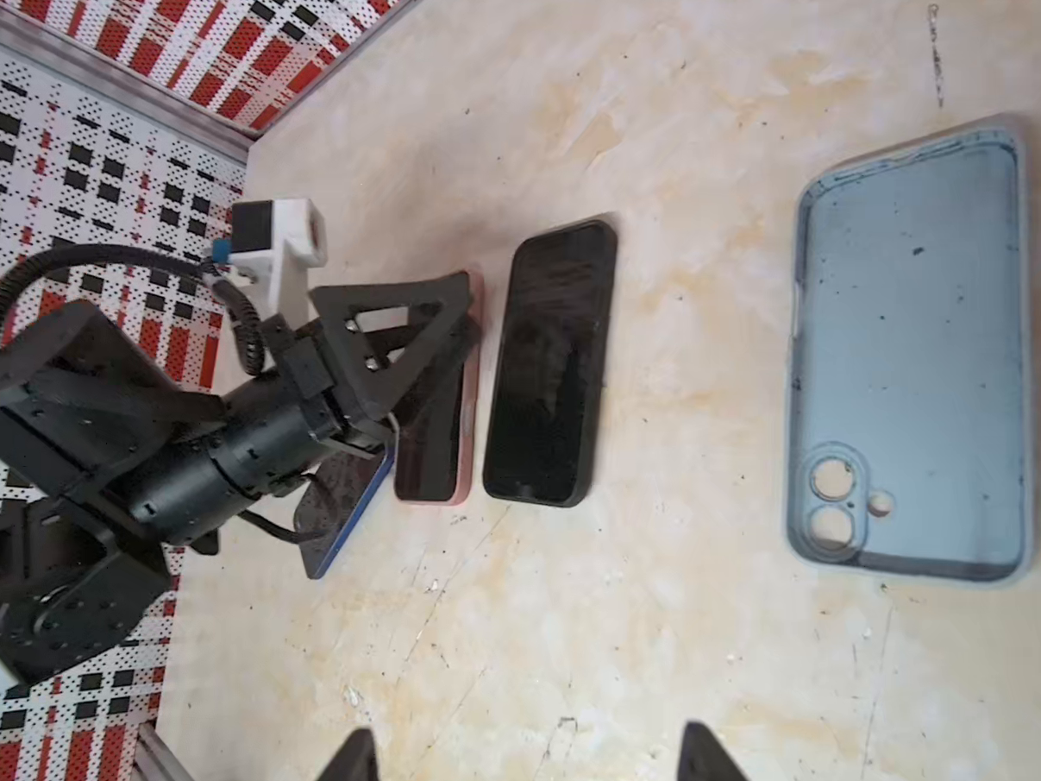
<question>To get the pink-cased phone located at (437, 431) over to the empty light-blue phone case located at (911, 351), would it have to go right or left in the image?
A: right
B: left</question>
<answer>A: right</answer>
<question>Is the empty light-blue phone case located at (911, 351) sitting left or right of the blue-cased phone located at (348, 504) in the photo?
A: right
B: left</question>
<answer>A: right</answer>
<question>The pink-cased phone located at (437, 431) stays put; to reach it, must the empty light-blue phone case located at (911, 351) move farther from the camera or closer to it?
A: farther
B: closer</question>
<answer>A: farther</answer>
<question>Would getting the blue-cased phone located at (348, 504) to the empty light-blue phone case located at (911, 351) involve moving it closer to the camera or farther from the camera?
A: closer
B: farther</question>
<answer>A: closer</answer>
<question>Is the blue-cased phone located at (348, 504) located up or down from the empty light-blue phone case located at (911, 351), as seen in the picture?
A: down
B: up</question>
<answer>A: down</answer>
